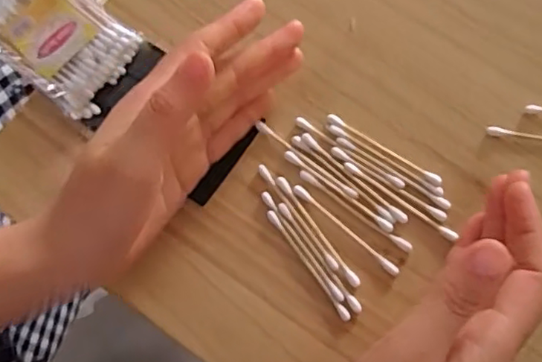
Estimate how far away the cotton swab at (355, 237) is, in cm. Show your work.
Opposite edges: (293, 187), (398, 274)
Actual size ≈ 7.1 cm
Apparent size = sqrt((398 - 293)^2 + (274 - 187)^2) = 136 px
Focal length ≈ 590 px
Distance from the camera = focal length * actual size / apparent size = 590 * 7.1 / 136 = 30.8 cm
